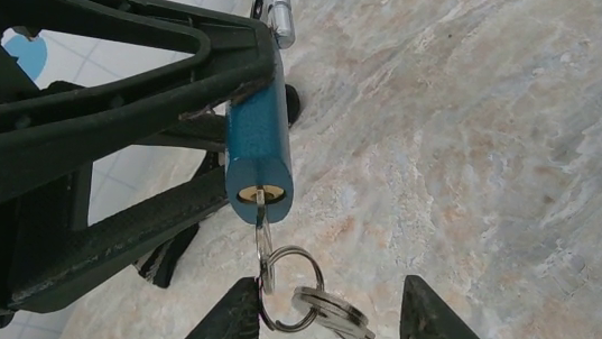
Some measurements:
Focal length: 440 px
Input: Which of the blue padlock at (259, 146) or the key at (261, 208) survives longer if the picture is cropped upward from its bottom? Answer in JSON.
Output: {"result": "the blue padlock"}
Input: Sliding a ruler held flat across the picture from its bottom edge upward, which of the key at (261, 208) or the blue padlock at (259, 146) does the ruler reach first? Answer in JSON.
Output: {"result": "the key"}
